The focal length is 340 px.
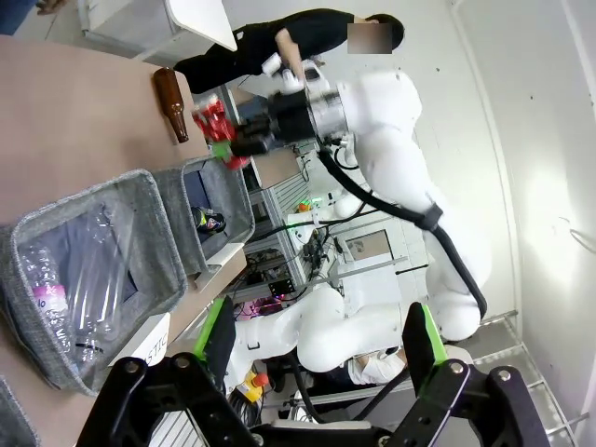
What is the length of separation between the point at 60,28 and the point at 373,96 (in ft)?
6.632

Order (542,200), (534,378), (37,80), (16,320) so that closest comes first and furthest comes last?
1. (16,320)
2. (37,80)
3. (542,200)
4. (534,378)

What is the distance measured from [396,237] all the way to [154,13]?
2923mm

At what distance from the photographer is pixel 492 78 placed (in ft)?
7.991

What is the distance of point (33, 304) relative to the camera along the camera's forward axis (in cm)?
25.8

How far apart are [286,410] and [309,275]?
1.107 m

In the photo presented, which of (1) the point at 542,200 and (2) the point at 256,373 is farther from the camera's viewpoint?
(1) the point at 542,200

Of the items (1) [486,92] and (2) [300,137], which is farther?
(1) [486,92]

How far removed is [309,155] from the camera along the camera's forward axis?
118.45 inches

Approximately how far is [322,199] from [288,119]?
217.2cm

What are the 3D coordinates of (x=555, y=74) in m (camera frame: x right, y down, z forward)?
(1.614, -0.967, 1.507)

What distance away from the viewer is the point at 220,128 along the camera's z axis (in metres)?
0.520

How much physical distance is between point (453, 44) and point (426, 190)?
3064mm

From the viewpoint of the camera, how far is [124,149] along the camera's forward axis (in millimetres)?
591

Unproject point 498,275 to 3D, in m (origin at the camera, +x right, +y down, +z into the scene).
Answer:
(2.223, 0.517, 3.262)

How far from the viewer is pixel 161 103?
0.741 meters

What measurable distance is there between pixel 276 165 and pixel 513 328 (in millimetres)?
3325

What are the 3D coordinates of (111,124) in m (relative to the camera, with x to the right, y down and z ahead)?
(-0.361, -0.202, 0.565)

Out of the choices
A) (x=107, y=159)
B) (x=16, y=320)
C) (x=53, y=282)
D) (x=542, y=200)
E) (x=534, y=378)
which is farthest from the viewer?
(x=534, y=378)

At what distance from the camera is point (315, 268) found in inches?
88.87

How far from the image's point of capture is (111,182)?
1.327 feet

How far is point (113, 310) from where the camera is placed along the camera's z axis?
470mm

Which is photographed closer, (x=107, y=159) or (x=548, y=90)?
(x=107, y=159)
